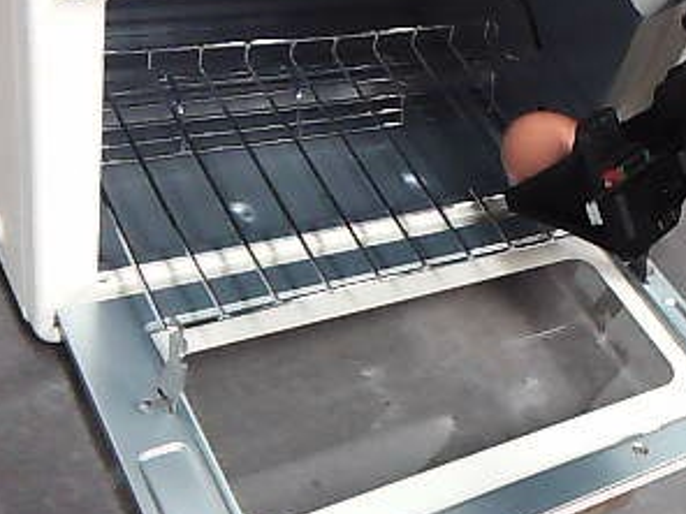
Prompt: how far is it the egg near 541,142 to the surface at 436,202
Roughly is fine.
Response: I'd say 0.07 metres.

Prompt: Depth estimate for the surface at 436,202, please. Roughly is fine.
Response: The depth is 0.55 metres.

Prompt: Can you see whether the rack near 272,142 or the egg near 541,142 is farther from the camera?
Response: the rack

